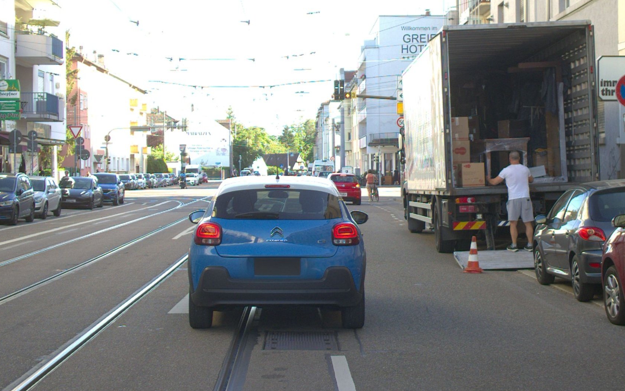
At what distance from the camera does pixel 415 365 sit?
393 inches

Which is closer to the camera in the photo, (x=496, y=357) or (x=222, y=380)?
(x=222, y=380)

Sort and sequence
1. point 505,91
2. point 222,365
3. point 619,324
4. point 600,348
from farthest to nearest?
point 505,91 → point 619,324 → point 600,348 → point 222,365

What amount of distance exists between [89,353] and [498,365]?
11.2 feet

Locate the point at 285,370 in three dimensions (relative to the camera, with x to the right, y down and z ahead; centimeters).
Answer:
(-20, 133, 973)

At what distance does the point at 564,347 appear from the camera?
11.1m

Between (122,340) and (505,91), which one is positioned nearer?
(122,340)

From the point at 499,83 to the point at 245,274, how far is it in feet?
62.1

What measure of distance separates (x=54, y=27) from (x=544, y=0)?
2764 centimetres

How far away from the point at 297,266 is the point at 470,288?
5903 millimetres

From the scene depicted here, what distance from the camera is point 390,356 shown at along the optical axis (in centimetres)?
1042

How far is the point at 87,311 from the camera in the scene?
45.4 feet

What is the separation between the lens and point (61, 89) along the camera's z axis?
66175 mm

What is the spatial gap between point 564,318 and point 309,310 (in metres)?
3.14

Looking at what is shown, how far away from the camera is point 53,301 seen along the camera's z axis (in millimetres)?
14966

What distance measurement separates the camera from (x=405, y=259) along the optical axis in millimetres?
22058

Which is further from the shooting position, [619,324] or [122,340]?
[619,324]

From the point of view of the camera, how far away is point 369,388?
8.91m

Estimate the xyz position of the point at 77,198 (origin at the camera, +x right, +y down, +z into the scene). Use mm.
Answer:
(-10202, 136, 55252)

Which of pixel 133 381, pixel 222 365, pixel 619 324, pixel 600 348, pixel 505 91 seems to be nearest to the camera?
pixel 133 381

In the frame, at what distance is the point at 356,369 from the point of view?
9.76m

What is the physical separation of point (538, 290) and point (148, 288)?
5.15 m

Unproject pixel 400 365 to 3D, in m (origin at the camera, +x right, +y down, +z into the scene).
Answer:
(0.69, 1.32, 9.95)
